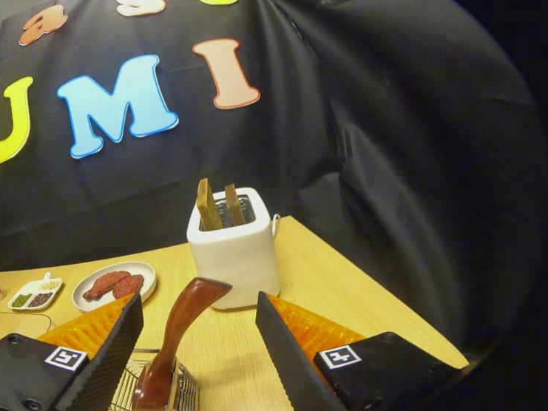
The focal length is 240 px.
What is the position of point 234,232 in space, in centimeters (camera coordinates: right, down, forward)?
(-5.2, 4.1, 31.1)

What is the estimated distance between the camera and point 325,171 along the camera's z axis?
828mm

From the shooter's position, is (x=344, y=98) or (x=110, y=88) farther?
(x=344, y=98)

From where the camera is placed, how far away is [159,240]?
670mm

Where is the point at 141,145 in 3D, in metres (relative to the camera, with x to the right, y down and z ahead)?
(-0.375, -0.201, 0.585)

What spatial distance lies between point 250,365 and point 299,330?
0.725ft

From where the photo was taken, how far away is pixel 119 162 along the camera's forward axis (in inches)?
22.27

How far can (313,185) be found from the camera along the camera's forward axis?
835mm

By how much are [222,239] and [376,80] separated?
0.69 m

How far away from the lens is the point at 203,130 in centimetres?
65.9

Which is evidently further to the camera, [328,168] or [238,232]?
[328,168]

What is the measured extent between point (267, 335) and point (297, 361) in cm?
4.5

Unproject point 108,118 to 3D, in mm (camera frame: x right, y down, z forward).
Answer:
(-464, -297, 519)

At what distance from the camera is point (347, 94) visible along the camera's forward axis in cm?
69.9

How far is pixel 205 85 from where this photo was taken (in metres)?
0.63

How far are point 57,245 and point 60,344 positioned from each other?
2.538ft

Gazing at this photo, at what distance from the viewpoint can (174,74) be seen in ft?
1.91

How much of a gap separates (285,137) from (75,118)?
2.253 feet

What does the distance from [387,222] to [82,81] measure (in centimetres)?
106.9

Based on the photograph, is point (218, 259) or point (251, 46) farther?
point (251, 46)

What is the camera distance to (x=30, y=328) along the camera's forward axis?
22.2 cm
